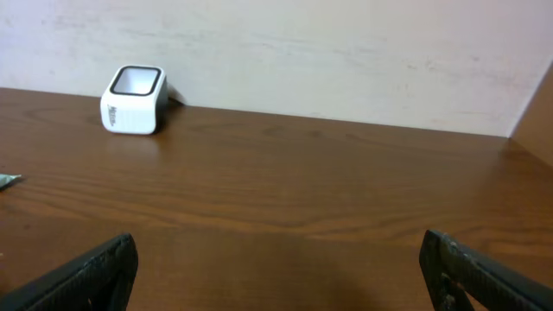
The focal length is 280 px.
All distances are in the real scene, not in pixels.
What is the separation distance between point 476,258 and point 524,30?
2.258ft

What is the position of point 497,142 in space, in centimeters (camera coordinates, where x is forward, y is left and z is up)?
(61.5, -49.5, 2.7)

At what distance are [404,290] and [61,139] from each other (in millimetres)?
523

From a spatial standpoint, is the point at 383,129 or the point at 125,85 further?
the point at 383,129

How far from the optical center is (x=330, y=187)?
409 mm

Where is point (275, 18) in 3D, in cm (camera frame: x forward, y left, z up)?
(52.5, -0.2, 25.5)

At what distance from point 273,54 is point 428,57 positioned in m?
0.31

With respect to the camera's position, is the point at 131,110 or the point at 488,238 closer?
the point at 488,238

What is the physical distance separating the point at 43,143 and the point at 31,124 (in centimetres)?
8.1

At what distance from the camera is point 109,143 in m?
0.45

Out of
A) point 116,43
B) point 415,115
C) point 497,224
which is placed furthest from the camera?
point 415,115

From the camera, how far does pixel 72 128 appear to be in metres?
0.48

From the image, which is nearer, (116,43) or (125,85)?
(125,85)

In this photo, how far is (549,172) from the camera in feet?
1.70

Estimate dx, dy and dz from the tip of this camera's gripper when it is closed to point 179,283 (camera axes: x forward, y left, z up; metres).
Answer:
(0.163, 0.087, -0.085)

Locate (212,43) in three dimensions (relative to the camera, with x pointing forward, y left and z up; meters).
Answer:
(0.547, 0.121, 0.217)

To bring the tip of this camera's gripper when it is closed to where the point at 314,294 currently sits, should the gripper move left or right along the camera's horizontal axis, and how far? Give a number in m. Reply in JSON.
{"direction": "right", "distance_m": 0.039}

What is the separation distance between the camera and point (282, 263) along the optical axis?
0.943 feet

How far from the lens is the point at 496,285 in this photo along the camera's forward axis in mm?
63

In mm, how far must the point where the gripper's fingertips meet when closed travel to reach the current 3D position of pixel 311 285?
201

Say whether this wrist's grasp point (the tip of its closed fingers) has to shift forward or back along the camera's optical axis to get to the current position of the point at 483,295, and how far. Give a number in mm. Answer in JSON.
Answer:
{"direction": "back", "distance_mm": 28}

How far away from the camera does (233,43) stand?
54.7 cm

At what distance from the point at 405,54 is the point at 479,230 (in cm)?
35.8

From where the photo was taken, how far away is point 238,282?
0.871 feet

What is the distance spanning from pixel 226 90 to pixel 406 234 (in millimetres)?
433

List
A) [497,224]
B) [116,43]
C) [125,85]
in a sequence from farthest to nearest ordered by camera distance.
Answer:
[116,43] > [125,85] > [497,224]

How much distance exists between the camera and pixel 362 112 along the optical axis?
620 millimetres
